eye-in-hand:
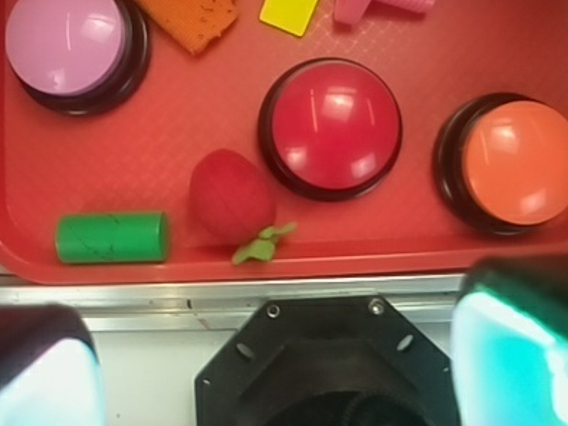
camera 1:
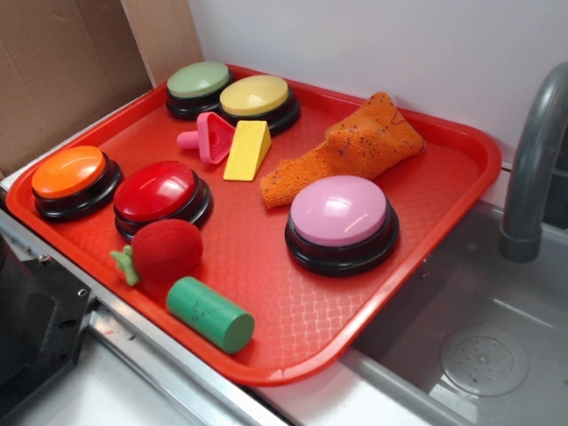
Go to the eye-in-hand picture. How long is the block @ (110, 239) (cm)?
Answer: about 6.6 centimetres
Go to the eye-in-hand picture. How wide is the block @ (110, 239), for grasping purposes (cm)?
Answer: about 2.8 centimetres
